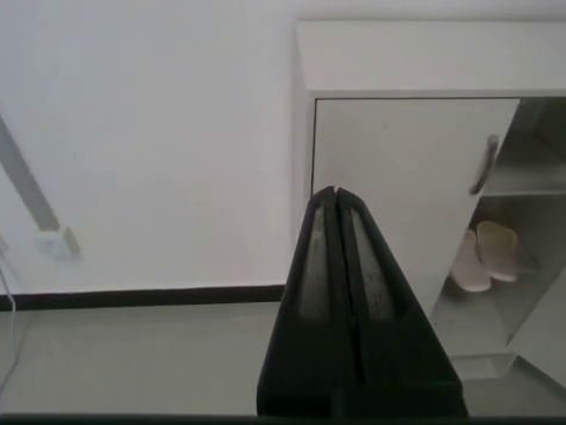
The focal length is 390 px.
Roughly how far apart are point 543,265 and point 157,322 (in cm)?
105.5

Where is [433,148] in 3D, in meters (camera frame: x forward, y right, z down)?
(0.523, 0.207, -0.089)

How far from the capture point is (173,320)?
3.916 feet

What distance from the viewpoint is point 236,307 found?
1.214m

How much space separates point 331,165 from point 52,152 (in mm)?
676

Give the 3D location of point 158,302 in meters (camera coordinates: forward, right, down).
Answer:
(1.213, -0.385, 0.280)

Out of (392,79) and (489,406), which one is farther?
(489,406)

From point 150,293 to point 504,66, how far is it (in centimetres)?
106.8

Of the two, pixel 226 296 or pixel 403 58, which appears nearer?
pixel 403 58

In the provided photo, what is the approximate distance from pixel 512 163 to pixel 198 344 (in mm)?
942

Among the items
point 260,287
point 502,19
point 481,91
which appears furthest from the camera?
point 260,287

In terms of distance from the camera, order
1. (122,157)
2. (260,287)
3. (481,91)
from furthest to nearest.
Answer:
(260,287) > (122,157) > (481,91)

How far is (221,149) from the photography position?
0.877 meters

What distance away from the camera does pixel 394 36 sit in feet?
2.052

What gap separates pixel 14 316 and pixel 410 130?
1285mm

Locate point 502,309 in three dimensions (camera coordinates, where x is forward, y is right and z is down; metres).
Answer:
(1.006, 0.594, 0.263)

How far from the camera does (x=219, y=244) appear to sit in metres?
1.075

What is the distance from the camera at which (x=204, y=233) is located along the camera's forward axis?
41.07 inches

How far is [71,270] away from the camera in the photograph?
3.712 ft

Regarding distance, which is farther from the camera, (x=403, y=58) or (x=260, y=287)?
(x=260, y=287)

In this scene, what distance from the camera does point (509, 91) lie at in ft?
1.552

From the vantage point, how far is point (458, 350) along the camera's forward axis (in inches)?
37.81

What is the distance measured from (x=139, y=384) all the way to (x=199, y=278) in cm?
32.4
